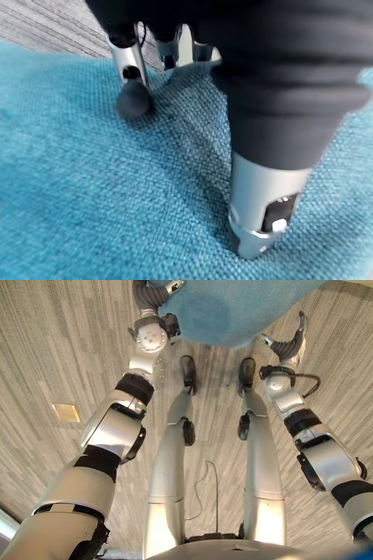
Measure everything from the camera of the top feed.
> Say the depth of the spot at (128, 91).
4.7 in.
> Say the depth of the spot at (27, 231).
4.2 in.
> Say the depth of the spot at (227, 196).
4.7 in.
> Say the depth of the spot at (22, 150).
5.0 in.
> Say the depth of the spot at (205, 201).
4.7 in.
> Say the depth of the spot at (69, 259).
3.9 in.
